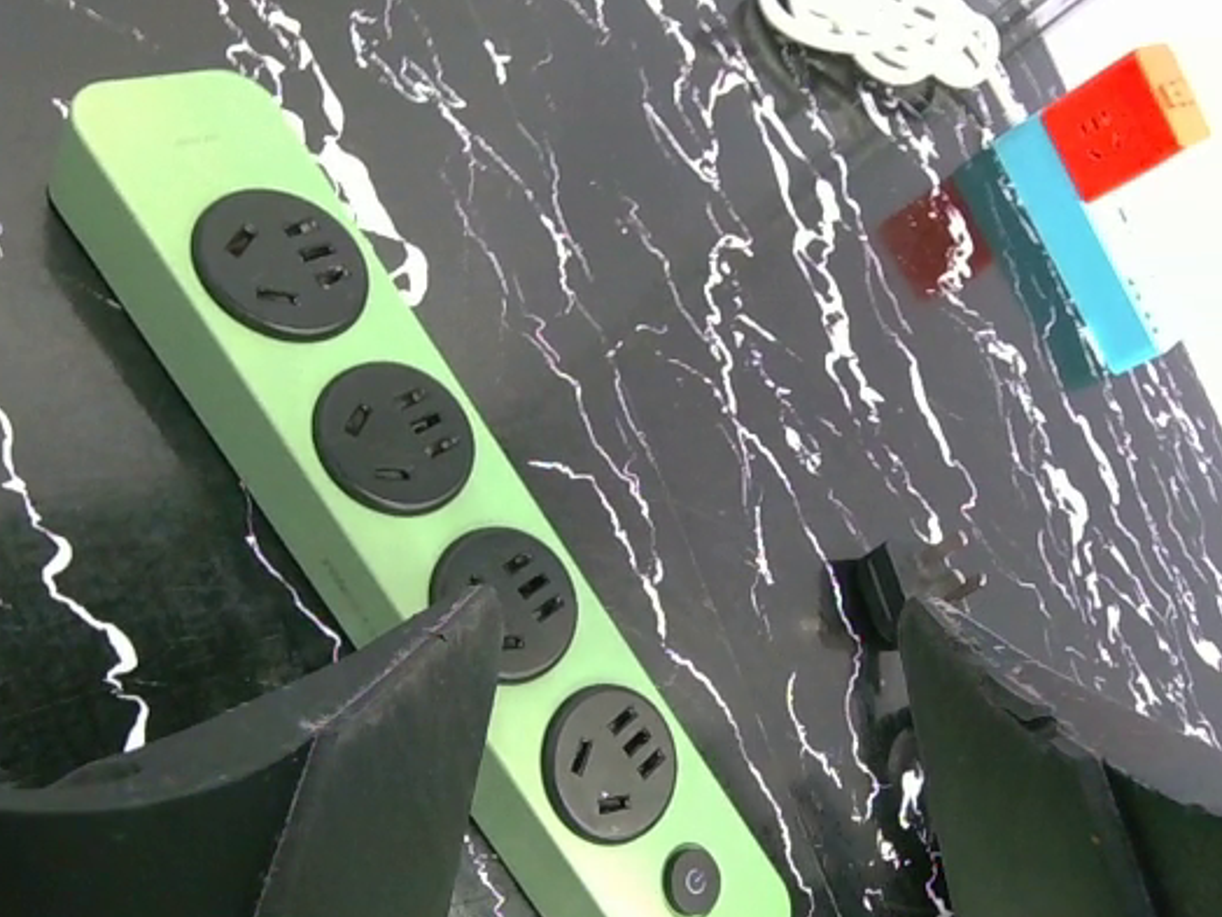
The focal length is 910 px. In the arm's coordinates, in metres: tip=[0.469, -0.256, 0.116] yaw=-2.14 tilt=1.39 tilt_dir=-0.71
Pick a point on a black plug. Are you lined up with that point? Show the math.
Black plug: pixel (906, 568)
Going straight down, the gripper lands at: (442, 734)
Error right in the picture ≈ 0.152 m
Error up in the picture ≈ 0.080 m
Picture right, in the arm's axes = (cos(yaw), sin(yaw)) = (cos(-2.14), sin(-2.14)) = (-0.539, -0.842)
Picture up, in the arm's axes = (-sin(yaw), cos(yaw)) = (0.842, -0.539)
Move = error right × picture right + error up × picture up = 0.152 × (-0.539, -0.842) + 0.080 × (0.842, -0.539) = (-0.015, -0.171) m
Goal = tip + move = (0.469, -0.256) + (-0.015, -0.171) = (0.454, -0.427) m
Distance to move = √((-0.015)² + (-0.171)²) = 0.172 m
Lined up (within 0.02 m)? 0.172 ≥ 0.02, so no
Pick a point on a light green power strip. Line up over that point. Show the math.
Light green power strip: pixel (159, 148)
Going straight down, the gripper lands at: (442, 734)
Error right in the picture ≈ -0.095 m
Error up in the picture ≈ 0.103 m
Picture right, in the arm's axes = (cos(yaw), sin(yaw)) = (cos(-2.14), sin(-2.14)) = (-0.539, -0.842)
Picture up, in the arm's axes = (-sin(yaw), cos(yaw)) = (0.842, -0.539)
Move = error right × picture right + error up × picture up = -0.095 × (-0.539, -0.842) + 0.103 × (0.842, -0.539) = (0.138, 0.024) m
Goal = tip + move = (0.469, -0.256) + (0.138, 0.024) = (0.607, -0.232) m
Distance to move = √(0.138² + 0.024²) = 0.140 m
Lined up to begin with (within 0.02 m)? 0.140 ≥ 0.02, so no
